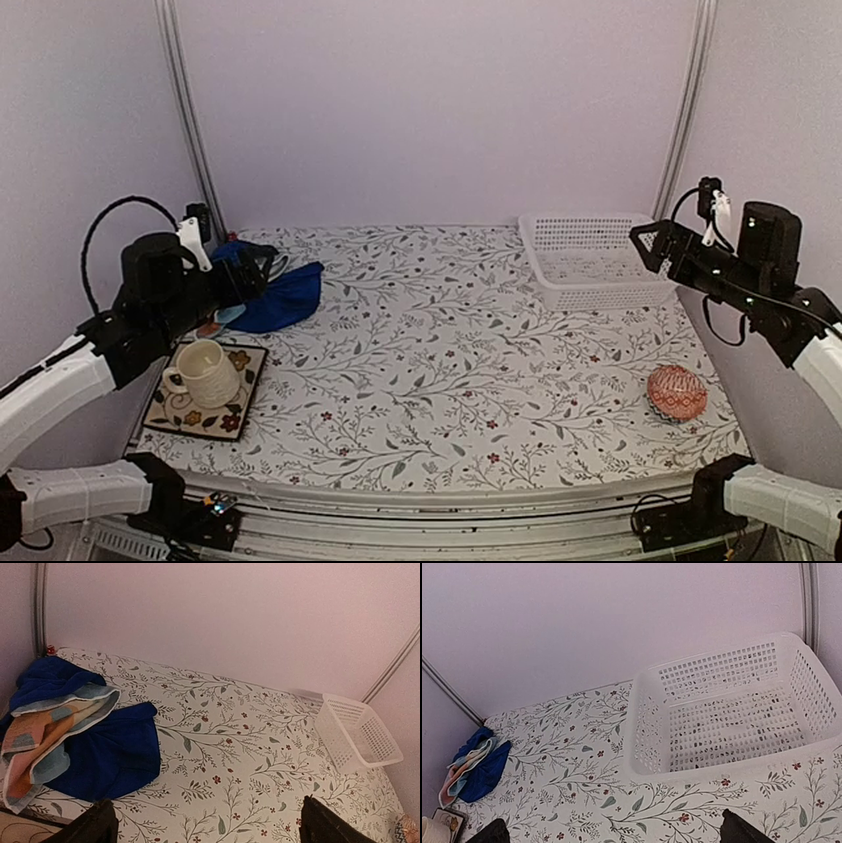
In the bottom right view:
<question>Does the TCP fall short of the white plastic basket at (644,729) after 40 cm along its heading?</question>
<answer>no</answer>
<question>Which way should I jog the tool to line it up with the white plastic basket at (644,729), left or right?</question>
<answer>right</answer>
